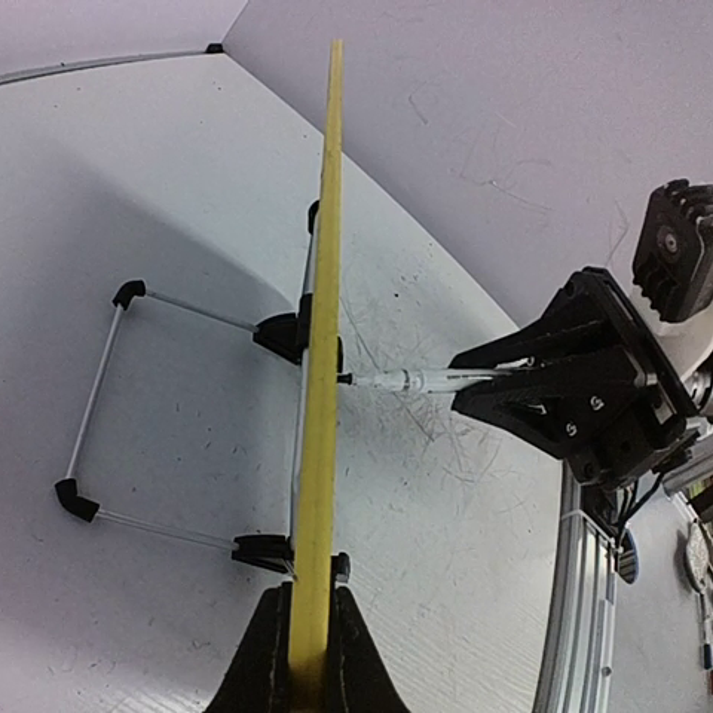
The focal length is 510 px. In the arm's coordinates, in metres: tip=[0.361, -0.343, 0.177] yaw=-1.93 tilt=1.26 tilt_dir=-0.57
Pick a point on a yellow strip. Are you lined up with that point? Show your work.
Yellow strip: at (318, 456)
Spot straight below the gripper: (114, 659)
Gap right in the image ~ -0.014 m, ignoring height (the point only appears right of the landing spot because of the viewpoint)
Gap up in the image ~ 0.020 m
Image right, in the arm's axes = (cos(yaw), sin(yaw)) = (cos(-1.93), sin(-1.93)) = (-0.352, -0.936)
Image up, in the arm's axes = (-sin(yaw), cos(yaw)) = (0.936, -0.352)
Move = gap right * image right + gap up * image up = -0.014 * (-0.352, -0.936) + 0.020 * (0.936, -0.352) = (0.024, 0.006) m
Goal = tip + move = (0.361, -0.343) + (0.024, 0.006) = (0.385, -0.337) m
Distance to move = sqrt(0.024**2 + 0.006**2) = 0.025 m
Lined up (within 0.02 m)? 0.025 >= 0.02, so no
